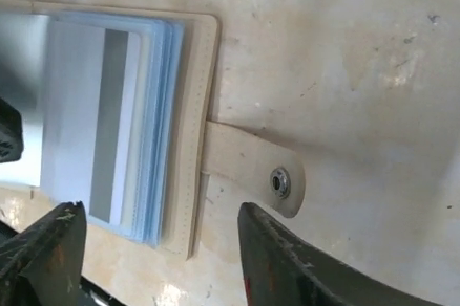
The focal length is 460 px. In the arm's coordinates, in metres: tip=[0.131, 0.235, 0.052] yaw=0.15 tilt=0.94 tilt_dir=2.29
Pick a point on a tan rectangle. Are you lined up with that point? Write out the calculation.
Tan rectangle: pixel (203, 83)
Where the gripper would land if lowered vertically: (224, 189)
Error right in the picture ≈ -0.009 m
Error up in the picture ≈ 0.043 m
Picture right, in the arm's axes = (cos(yaw), sin(yaw)) = (cos(0.15), sin(0.15)) = (0.989, 0.149)
Picture up, in the arm's axes = (-sin(yaw), cos(yaw)) = (-0.149, 0.989)
Move = error right × picture right + error up × picture up = -0.009 × (0.989, 0.149) + 0.043 × (-0.149, 0.989) = (-0.015, 0.041) m
Target = tip + move = (0.131, 0.235) + (-0.015, 0.041) = (0.116, 0.276) m
Distance to move = √((-0.015)² + 0.041²) = 0.044 m
Lined up (within 0.02 m)? 0.044 ≥ 0.02, so no
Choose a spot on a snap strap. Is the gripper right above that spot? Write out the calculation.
Snap strap: pixel (266, 172)
Where the gripper would land if lowered vertically: (224, 189)
Error right in the picture ≈ 0.019 m
Error up in the picture ≈ 0.009 m
Picture right, in the arm's axes = (cos(yaw), sin(yaw)) = (cos(0.15), sin(0.15)) = (0.989, 0.149)
Picture up, in the arm's axes = (-sin(yaw), cos(yaw)) = (-0.149, 0.989)
Move = error right × picture right + error up × picture up = 0.019 × (0.989, 0.149) + 0.009 × (-0.149, 0.989) = (0.017, 0.012) m
Target = tip + move = (0.131, 0.235) + (0.017, 0.012) = (0.148, 0.247) m
Distance to move = √(0.017² + 0.012²) = 0.021 m
Lined up (within 0.02 m)? 0.021 ≥ 0.02, so no
